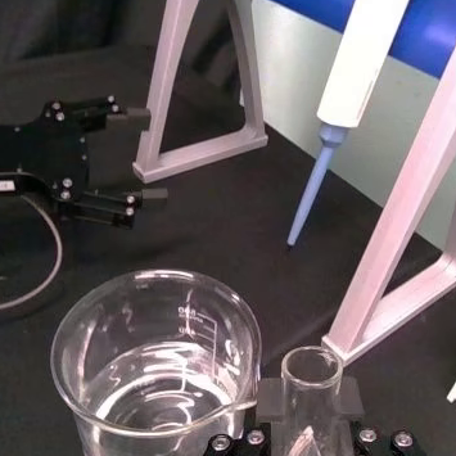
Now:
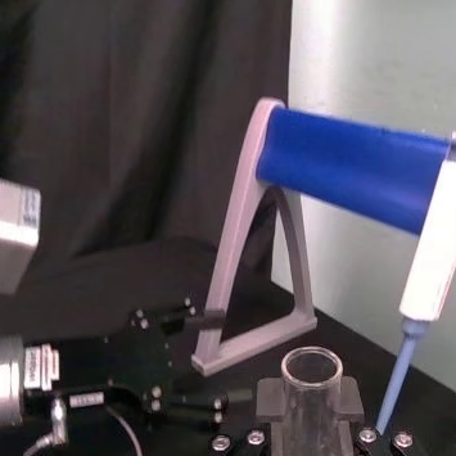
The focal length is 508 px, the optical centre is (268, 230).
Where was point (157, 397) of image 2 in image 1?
[67, 187]
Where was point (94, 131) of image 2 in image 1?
out of view
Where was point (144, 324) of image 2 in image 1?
[60, 116]
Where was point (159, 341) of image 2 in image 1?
[75, 134]
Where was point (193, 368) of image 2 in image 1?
[134, 174]
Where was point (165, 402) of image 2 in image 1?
[75, 193]
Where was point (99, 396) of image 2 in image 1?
[10, 183]
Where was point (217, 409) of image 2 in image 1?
[130, 203]
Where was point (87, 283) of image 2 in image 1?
[34, 85]
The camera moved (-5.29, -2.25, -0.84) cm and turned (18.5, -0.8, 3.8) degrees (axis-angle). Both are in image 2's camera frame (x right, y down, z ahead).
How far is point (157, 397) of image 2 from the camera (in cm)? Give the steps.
Same point in image 1: (67, 187)
Lens distortion: small
Without the rotation = (67, 187) rotated by (-18.5, 0.8, -3.8) degrees = (72, 367)
Disparity in x = 72 - 157 = -85 px
Pixels from centre = 72 - 268 = -196 px
Depth = (focal length * move right - pixels from centre * move ahead) / disparity = (508 * (-5.29) - (-196) * (-0.84)) / (-85) = (-2687.32 - 164.64) / (-85) = -2851.96 / (-85) = 33.6 cm
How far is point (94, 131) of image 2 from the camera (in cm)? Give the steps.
Same point in image 1: out of view, so can't triangulate
Estimated depth ~ 73.2 cm
